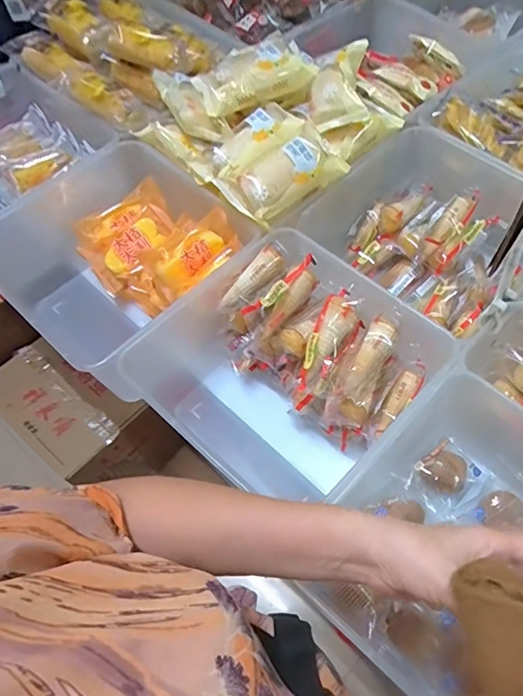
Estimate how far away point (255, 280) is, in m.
0.60
